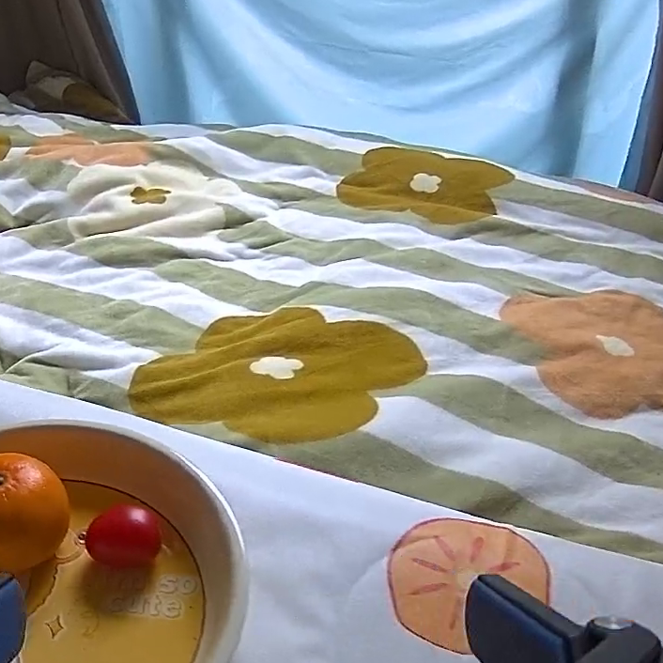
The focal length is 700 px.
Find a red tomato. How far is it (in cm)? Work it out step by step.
Position in the image: (123, 535)
Opposite edges: (84, 536), (161, 536)
Span in pixels = 161 - 84 = 77 px
True span ≈ 3.5 cm
Depth = focal length · true span / span in pixels = 700 · 3.5 / 77 = 31.8 cm
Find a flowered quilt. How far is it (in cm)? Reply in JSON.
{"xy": [582, 362], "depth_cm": 72.4}
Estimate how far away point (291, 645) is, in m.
0.291
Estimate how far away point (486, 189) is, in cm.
103.7
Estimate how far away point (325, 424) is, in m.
0.643
